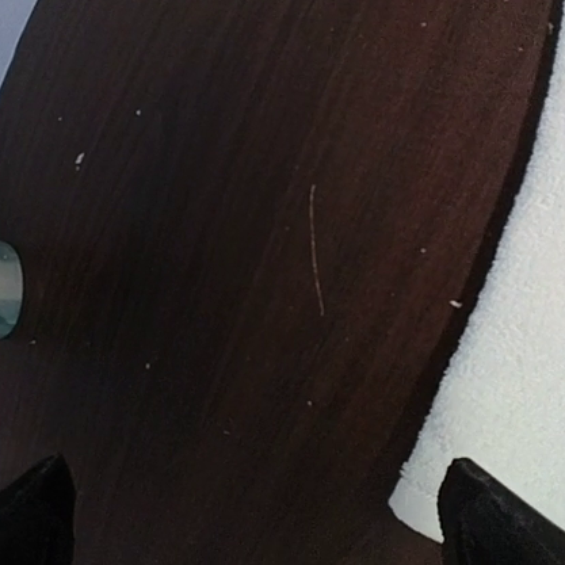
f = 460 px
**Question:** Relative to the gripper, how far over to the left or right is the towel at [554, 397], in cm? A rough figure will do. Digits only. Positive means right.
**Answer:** 10

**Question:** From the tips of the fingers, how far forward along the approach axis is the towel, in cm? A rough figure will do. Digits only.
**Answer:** 4

